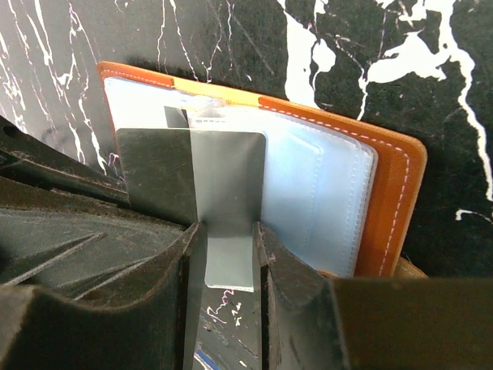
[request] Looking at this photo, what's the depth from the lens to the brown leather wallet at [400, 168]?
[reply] The depth is 9.5 cm.
